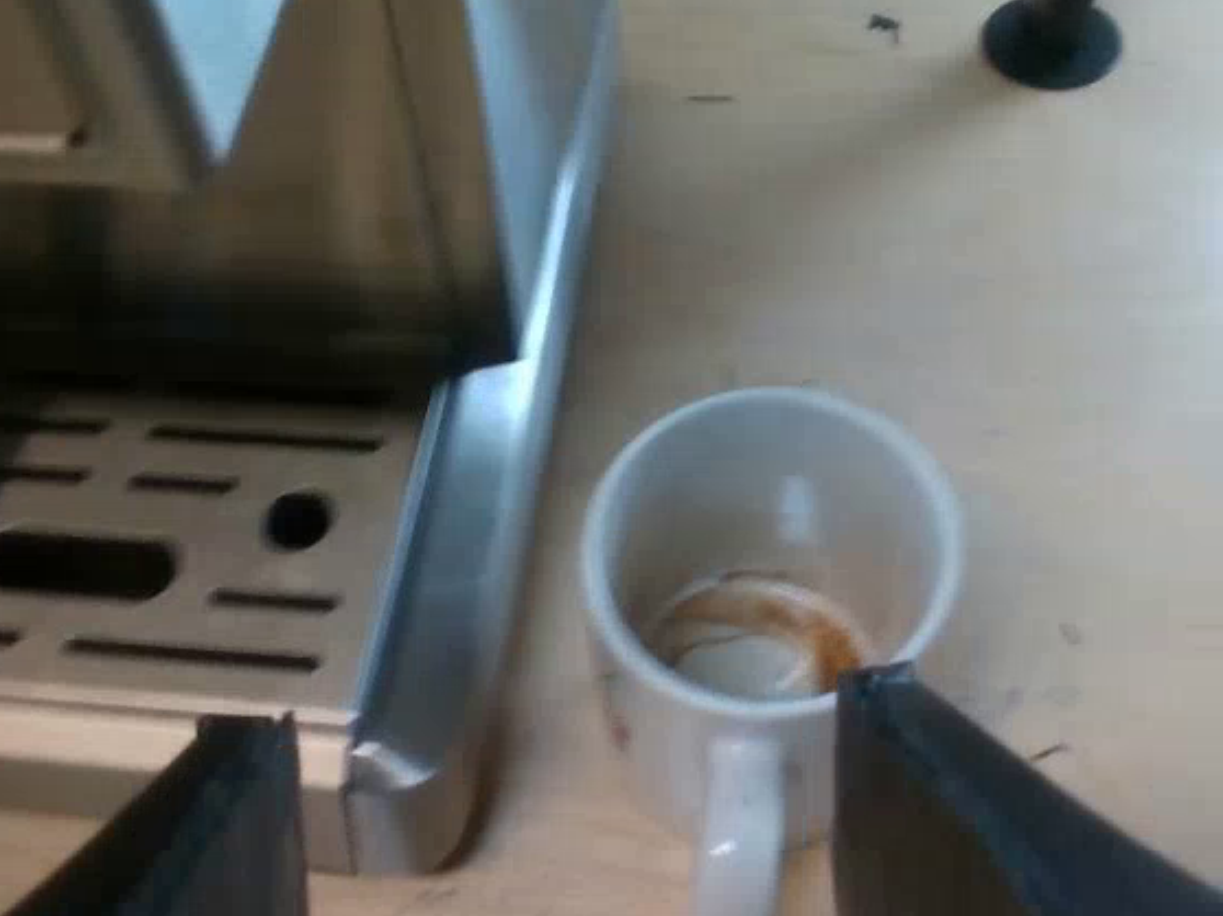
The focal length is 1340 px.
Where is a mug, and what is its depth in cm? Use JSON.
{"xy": [774, 531], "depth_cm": 35.5}
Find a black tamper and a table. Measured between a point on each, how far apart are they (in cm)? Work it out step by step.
Black tamper: at (1053, 27), depth: about 48.5 cm
Table: at (917, 224), depth: about 46.4 cm
Difference across the image: about 9.2 cm
Depth difference = 48.5 - 46.4 = 2.1 cm
Distance = sqrt(difference across the image^2 + depth difference^2) = sqrt(9.2^2 + 2.1^2) = 9.4 cm
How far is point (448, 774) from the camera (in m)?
0.329
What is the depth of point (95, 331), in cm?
39.6
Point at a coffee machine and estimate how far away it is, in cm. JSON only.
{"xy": [150, 553], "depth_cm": 36.2}
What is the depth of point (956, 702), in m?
0.372
